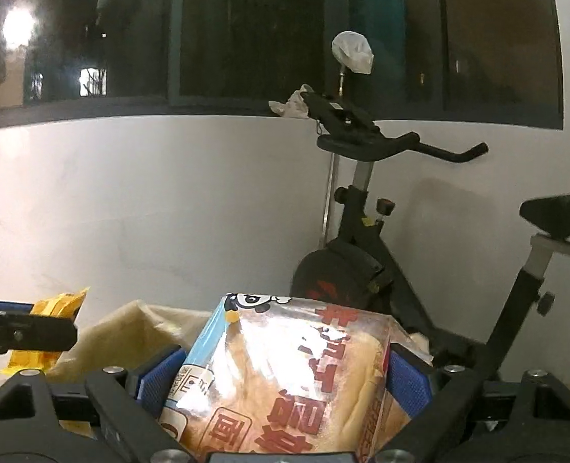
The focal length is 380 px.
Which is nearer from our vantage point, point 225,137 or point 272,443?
point 272,443

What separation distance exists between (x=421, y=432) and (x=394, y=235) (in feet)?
4.395

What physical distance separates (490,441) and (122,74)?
1349mm

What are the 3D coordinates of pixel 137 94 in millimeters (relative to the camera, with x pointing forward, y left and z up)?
(1168, 496, 471)

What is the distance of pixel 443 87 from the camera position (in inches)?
48.42

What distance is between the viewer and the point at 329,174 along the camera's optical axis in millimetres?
1511

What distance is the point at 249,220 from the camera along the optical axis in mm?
1330

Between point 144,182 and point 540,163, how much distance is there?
1143 millimetres

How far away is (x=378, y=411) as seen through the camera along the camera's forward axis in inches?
4.09

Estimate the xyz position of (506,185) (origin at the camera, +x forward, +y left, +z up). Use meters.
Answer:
(0.964, -0.637, 0.139)

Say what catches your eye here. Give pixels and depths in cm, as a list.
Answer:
- bagged bread [285, 377]: 10.7 cm

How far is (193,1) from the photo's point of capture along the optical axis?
3.959 feet

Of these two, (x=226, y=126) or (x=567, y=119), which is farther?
(x=226, y=126)

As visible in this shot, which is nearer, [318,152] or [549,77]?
[549,77]

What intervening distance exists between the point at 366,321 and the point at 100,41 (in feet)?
4.347

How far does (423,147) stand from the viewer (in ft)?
3.642

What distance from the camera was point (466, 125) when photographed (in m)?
1.042

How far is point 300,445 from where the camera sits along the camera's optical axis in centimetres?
9.2
